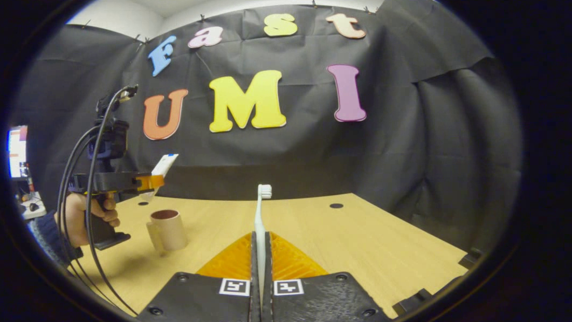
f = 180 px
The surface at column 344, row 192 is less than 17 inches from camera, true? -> nope
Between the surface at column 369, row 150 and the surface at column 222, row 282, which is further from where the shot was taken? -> surface at column 369, row 150
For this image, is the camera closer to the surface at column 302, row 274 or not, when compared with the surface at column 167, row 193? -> yep
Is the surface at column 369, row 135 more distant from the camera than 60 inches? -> nope
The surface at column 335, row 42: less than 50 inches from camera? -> yep
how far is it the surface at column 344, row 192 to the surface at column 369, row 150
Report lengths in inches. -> 9.6
